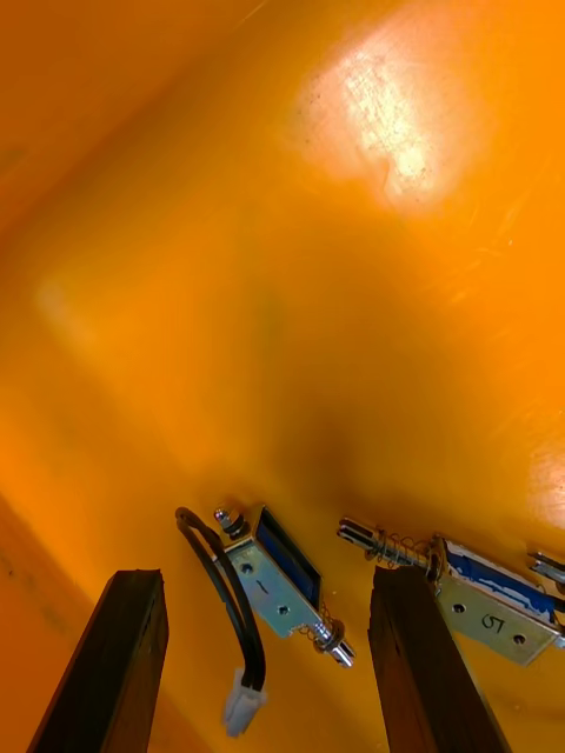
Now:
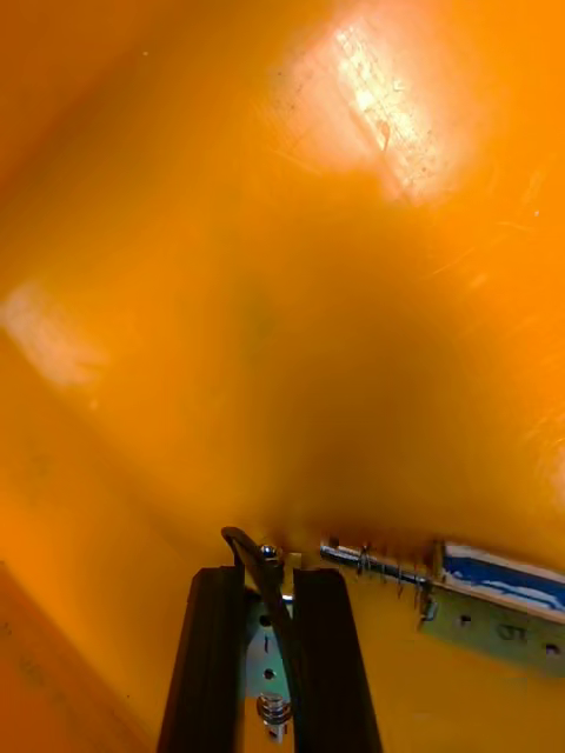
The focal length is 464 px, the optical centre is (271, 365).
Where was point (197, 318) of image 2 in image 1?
[215, 317]
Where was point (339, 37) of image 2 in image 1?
[350, 84]
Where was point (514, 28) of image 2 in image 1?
[498, 88]
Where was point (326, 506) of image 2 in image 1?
[319, 485]
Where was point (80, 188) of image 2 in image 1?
[118, 200]
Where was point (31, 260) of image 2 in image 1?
[71, 259]
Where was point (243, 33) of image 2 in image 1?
[267, 76]
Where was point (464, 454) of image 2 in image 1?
[440, 445]
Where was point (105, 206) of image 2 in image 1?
[139, 216]
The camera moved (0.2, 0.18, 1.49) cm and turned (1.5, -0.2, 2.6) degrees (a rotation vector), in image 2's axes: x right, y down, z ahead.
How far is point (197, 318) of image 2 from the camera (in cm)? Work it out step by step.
In image 1: (215, 317)
Lens distortion: small
Corrected for the turn = (215, 317) rotated by (-1.5, 0.2, -2.6) degrees = (215, 332)
Shift in x = 215 - 197 = 18 px
Pixels from centre = 215 - 271 = -56 px
Depth = (focal length * move right - pixels from centre * move ahead) / shift = (464 * 0.2 - (-56) * 1.49) / 18 = (92.8 - (-83.44)) / 18 = 176.24 / 18 = 9.8 cm
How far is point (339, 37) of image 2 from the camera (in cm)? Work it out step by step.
In image 1: (350, 84)
Lens distortion: small
Corrected for the turn = (350, 84) rotated by (-1.5, 0.2, -2.6) degrees = (338, 97)
Shift in y = 97 - 37 = 60 px
Pixels from centre = 97 - 365 = -268 px
Depth = (focal length * move down - pixels from centre * move ahead) / shift = (464 * 0.18 - (-268) * 1.49) / 60 = (83.52 - (-399.32)) / 60 = 482.84 / 60 = 8.0 cm
